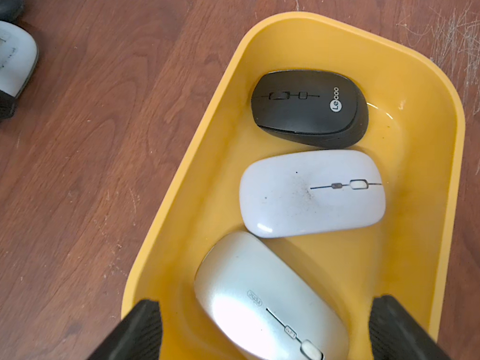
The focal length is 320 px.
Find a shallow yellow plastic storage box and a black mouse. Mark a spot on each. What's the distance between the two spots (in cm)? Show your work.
Shallow yellow plastic storage box: pixel (392, 256), depth ≈ 23.5 cm
Black mouse: pixel (310, 108), depth ≈ 25.0 cm
Gap across the image ≈ 11.9 cm
Depth gap = 25.0 − 23.5 = 1.5 cm
Distance = √(gap across the image² + depth gap²) = √(11.9² + 1.5²) = 12.0 cm
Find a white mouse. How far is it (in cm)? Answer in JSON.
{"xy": [253, 295], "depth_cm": 20.5}
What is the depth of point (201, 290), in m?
0.211
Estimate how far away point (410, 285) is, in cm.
20.2
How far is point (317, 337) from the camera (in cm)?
20.1
